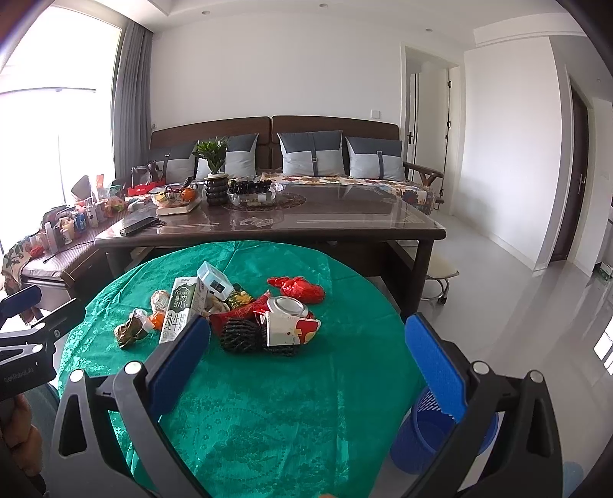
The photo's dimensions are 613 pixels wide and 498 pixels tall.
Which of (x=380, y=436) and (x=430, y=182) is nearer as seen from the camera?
(x=380, y=436)

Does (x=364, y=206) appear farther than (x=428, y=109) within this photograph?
No

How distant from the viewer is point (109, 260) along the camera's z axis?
69.7 centimetres

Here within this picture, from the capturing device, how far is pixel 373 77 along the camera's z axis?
186.5 centimetres

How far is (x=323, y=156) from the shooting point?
1.98 meters

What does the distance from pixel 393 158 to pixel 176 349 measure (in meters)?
2.32

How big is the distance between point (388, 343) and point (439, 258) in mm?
983

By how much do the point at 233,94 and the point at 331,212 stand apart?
190.9cm

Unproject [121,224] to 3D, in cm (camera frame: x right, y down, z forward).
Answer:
(-77.6, -12.4, 76.3)

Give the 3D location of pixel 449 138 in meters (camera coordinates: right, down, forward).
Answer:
(1.860, -1.495, 2.364)

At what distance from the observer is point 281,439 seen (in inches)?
8.11

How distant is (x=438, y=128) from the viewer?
2.51 m

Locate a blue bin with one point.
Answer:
(433, 433)

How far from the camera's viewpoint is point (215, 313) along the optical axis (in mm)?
384

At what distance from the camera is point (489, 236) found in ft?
6.60

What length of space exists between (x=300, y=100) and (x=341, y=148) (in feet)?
2.11

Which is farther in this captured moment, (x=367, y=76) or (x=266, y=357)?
(x=367, y=76)

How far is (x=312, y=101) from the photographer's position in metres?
1.96
